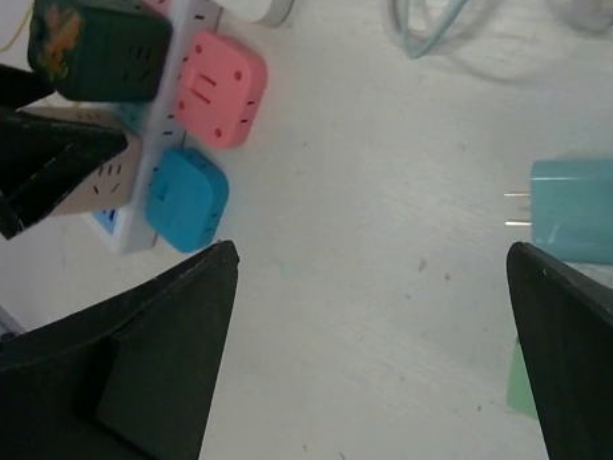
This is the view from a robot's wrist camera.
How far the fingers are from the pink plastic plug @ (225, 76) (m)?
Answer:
0.210 metres
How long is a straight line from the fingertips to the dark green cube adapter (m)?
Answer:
0.228 metres
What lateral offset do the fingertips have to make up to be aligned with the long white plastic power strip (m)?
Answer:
left 0.185 metres
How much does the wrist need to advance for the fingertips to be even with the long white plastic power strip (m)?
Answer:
0.142 metres
